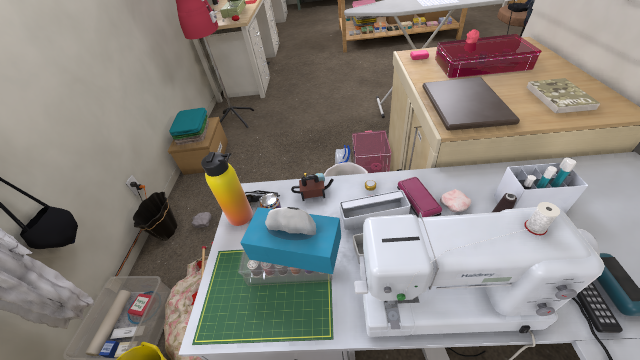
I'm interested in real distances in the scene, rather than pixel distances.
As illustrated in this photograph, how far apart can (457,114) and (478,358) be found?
1.066 m

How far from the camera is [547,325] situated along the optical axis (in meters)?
0.622

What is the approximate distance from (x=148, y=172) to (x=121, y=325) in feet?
3.264

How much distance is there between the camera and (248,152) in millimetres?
2484

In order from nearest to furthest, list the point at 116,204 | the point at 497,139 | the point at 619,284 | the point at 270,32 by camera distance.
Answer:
the point at 619,284
the point at 497,139
the point at 116,204
the point at 270,32

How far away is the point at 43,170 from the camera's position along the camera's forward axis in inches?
50.85

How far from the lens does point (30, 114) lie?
1.255 metres

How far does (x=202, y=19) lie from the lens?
2112 mm

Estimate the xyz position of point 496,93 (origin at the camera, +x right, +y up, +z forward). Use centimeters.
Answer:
(72.0, 35.3, 114.7)

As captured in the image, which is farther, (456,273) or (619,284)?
(619,284)

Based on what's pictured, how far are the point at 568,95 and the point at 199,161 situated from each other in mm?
2261

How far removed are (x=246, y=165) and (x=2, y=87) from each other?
1410 mm

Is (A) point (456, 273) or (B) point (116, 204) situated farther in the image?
(B) point (116, 204)

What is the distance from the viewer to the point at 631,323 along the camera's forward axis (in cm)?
64.5

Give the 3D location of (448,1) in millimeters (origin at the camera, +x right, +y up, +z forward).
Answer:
(941, 1308, 2060)

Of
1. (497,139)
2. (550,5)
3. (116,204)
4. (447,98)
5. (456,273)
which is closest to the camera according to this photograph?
(456,273)

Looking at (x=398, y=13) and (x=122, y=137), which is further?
(x=398, y=13)

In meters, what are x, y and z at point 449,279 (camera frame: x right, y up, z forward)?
(0.241, -0.185, 0.523)

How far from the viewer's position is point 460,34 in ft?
12.113

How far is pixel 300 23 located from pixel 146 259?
4.663 meters

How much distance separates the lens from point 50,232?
3.960 feet

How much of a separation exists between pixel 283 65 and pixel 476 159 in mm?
3260

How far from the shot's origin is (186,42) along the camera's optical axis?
267.6 centimetres
